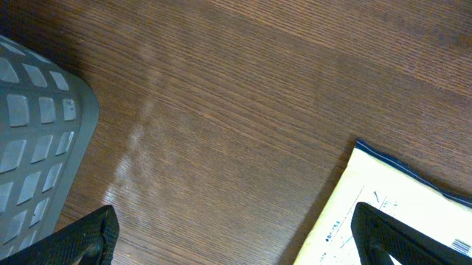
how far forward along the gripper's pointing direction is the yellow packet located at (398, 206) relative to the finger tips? 8.1 cm
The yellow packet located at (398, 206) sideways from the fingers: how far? right by 13.6 cm
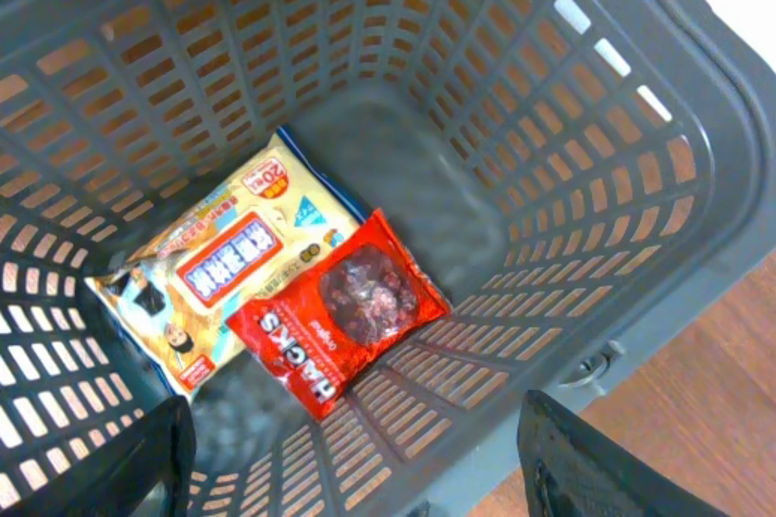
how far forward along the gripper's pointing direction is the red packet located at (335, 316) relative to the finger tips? 27.1 cm
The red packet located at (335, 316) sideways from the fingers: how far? left by 1.9 cm
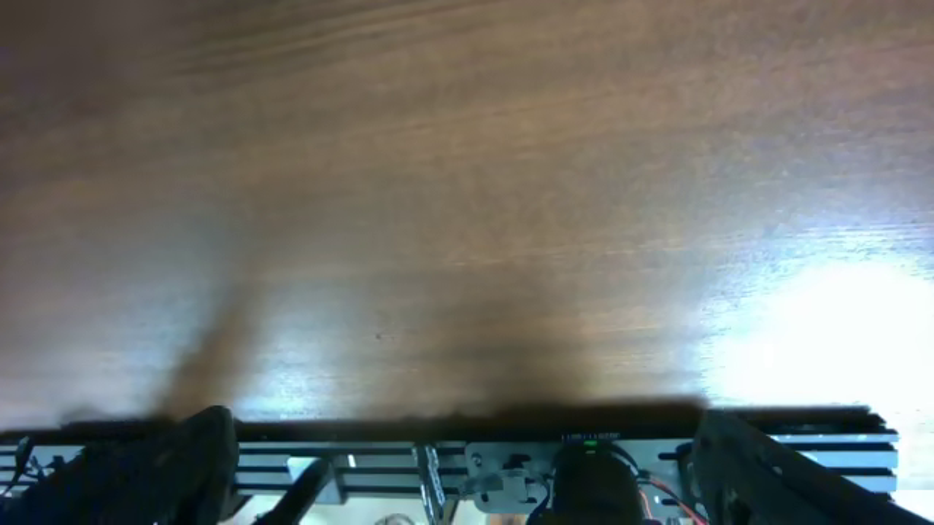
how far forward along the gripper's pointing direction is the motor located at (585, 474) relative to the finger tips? 17.2 cm
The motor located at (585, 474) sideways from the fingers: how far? right by 8.7 cm
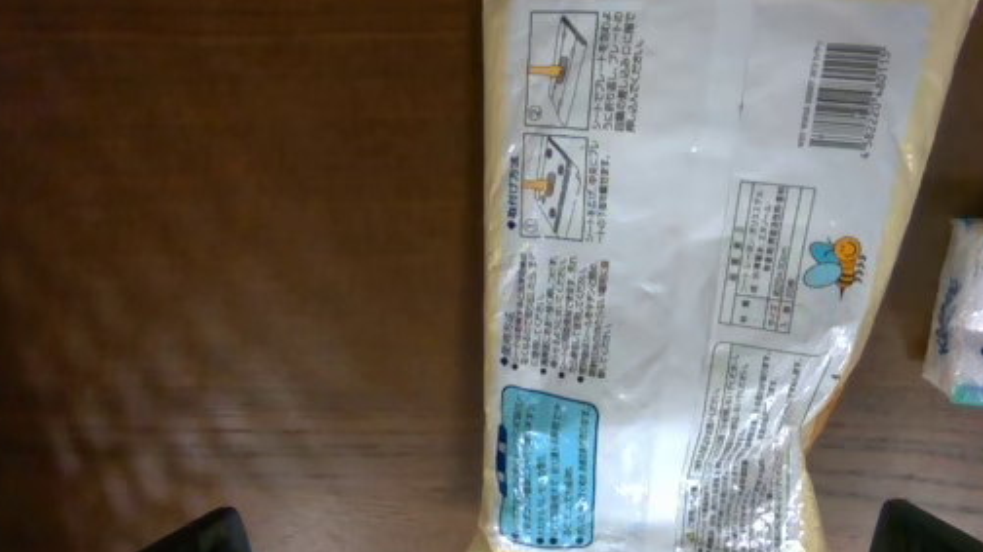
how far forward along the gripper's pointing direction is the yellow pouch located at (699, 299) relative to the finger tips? 9.5 cm
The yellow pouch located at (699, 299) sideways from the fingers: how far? right by 3.9 cm
